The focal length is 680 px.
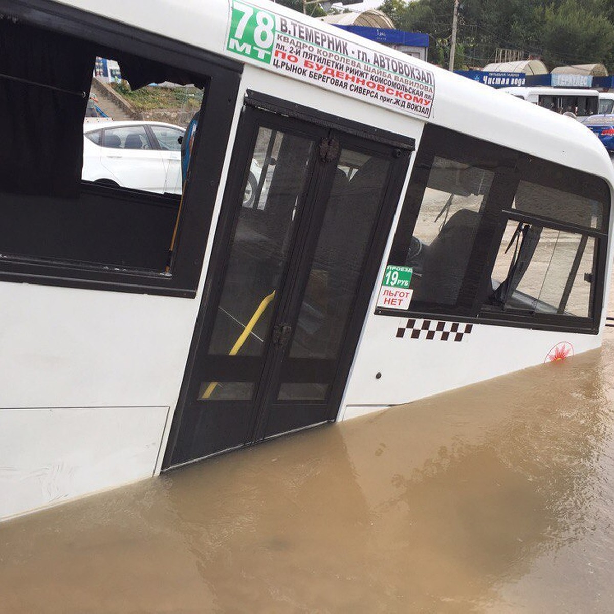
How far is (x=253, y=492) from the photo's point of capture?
3.83 metres

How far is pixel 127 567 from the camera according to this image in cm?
314

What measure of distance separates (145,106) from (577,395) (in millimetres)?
17721

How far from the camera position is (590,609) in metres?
3.24

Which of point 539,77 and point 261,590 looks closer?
point 261,590

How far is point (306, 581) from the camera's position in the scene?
3227mm

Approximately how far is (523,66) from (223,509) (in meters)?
43.4

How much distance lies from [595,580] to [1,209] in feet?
12.6

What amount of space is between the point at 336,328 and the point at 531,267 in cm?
183

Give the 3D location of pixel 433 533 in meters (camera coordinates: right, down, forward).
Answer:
(0.69, 1.23, 3.71)

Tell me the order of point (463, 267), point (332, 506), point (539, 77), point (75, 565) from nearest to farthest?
point (75, 565) < point (332, 506) < point (463, 267) < point (539, 77)

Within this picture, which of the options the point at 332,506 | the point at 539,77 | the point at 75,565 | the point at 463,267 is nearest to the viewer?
the point at 75,565

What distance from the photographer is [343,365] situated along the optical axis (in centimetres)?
429

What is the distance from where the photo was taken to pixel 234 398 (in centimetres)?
386

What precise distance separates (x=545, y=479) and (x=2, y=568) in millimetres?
3110

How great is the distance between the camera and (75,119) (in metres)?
3.98

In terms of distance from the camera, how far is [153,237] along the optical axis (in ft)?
15.0

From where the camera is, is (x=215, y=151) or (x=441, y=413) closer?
(x=215, y=151)

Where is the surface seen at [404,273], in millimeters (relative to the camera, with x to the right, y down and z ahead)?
(617, -208, 4301)

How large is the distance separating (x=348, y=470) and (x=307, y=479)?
0.29m

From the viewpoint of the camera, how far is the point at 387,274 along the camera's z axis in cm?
422

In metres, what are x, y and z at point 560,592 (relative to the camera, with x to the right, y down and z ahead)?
(1.25, 1.41, 3.36)

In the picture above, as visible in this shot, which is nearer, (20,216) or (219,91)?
(219,91)
